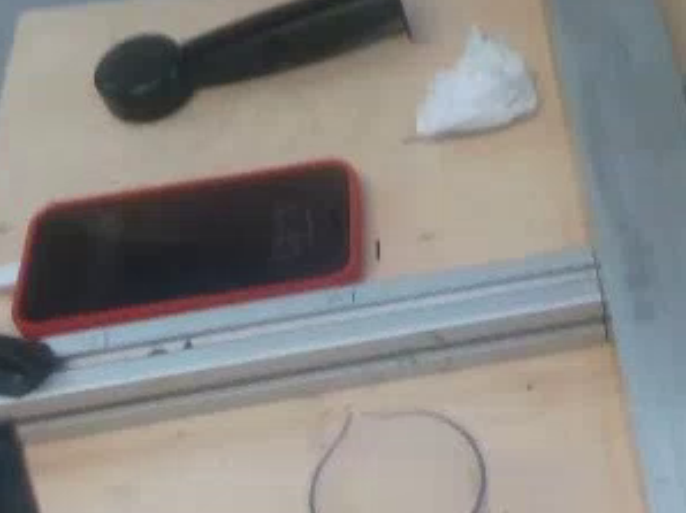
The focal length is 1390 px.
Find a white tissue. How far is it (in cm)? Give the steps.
Location: (486, 90)
Endpoints: (451, 135), (515, 54)
Size in the image = √((515 - 451)² + (135 - 54)²) = 103 px
Actual size ≈ 5.0 cm
Distance = focal length · actual size / size in the image = 1390 · 5.0 / 103 = 67.5 cm
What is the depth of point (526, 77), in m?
0.666
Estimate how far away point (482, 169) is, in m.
0.650
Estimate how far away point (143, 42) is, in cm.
70.0
